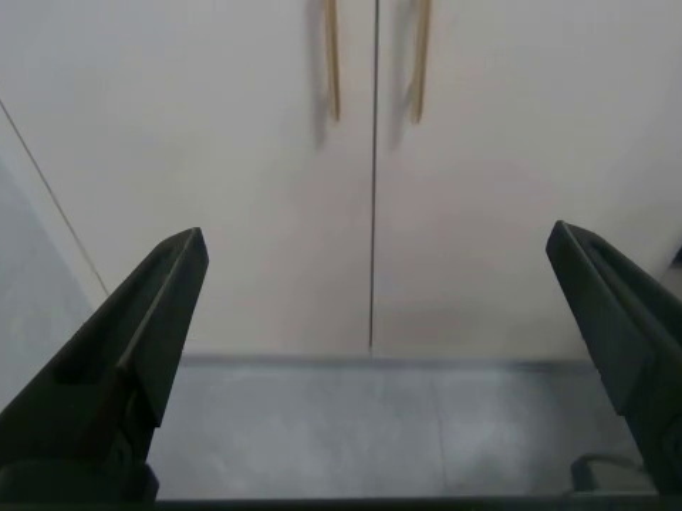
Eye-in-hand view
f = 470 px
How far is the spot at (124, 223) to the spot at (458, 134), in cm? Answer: 40.4 cm.
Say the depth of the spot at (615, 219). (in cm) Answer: 55.0 cm.
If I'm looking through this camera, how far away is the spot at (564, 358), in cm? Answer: 73.9 cm.
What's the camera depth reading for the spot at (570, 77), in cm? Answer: 43.1 cm.
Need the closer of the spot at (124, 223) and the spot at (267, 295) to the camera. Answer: The spot at (124, 223).
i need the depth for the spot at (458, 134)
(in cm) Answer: 47.5 cm.
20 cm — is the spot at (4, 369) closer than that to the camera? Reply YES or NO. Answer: NO.
